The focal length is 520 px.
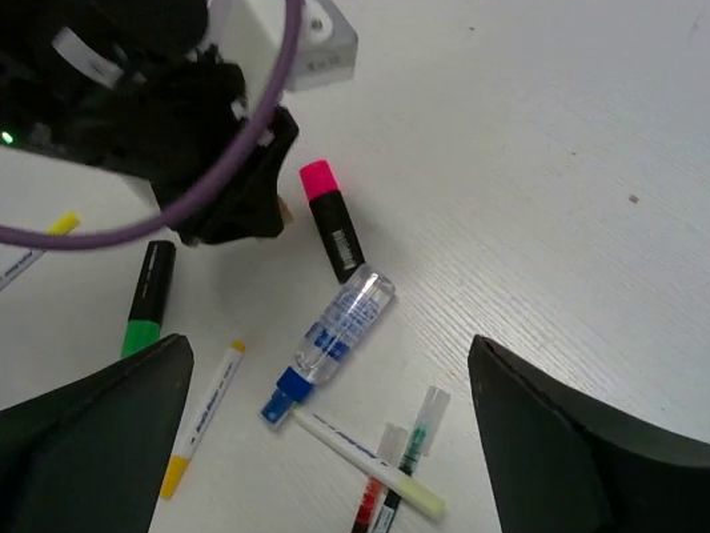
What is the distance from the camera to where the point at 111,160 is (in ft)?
0.856

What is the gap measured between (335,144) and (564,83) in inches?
7.59

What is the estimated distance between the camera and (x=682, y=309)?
1.119ft

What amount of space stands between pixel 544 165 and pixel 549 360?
15.1cm

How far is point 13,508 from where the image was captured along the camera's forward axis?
7.0 centimetres

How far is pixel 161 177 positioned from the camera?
0.283 metres

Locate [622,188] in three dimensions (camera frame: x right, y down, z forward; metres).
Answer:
(0.195, -0.056, 0.381)

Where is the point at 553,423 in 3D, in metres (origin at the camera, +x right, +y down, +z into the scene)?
(0.034, 0.027, 0.089)

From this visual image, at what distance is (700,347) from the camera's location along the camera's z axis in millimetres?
330

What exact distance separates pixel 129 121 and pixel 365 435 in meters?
0.241

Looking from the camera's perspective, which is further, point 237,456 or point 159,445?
point 237,456

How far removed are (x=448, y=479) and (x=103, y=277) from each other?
333 millimetres

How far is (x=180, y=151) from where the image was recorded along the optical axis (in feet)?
0.905

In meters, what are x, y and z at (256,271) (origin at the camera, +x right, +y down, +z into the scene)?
(-0.080, 0.004, 0.422)

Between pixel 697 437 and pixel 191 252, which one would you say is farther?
pixel 191 252

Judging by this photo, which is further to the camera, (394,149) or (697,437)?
(394,149)

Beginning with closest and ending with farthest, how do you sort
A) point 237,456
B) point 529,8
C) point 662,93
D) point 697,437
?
1. point 697,437
2. point 237,456
3. point 662,93
4. point 529,8

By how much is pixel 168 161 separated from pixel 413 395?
0.709ft

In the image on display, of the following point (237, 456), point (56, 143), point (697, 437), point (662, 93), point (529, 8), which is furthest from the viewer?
point (529, 8)

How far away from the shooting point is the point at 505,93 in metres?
0.434

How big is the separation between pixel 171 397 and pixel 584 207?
0.338 m

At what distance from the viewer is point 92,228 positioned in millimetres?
478

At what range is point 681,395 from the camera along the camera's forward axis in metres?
0.322
